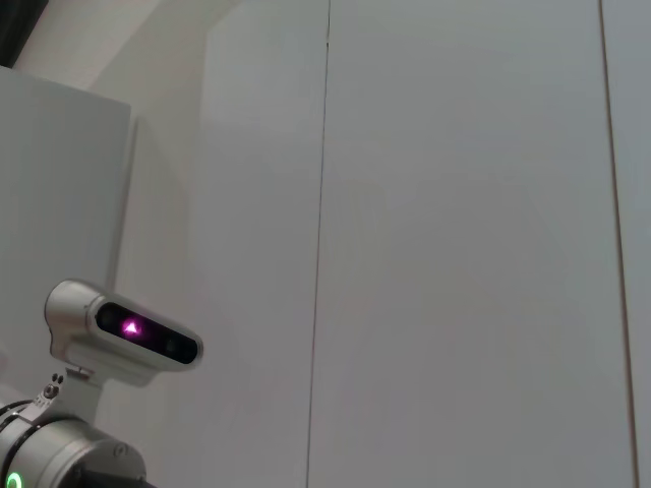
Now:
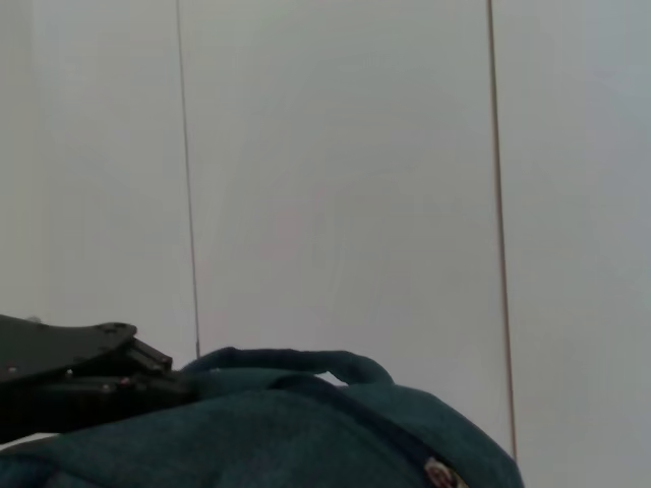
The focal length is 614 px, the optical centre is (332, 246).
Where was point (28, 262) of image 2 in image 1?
[155, 414]
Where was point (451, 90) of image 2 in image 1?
[582, 312]
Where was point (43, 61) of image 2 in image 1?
[199, 235]
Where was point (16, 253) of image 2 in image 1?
[146, 403]
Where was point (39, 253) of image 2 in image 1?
[166, 407]
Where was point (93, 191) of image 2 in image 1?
[225, 355]
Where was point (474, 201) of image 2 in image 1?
[608, 427]
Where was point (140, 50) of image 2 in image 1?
[286, 236]
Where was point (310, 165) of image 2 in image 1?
[436, 362]
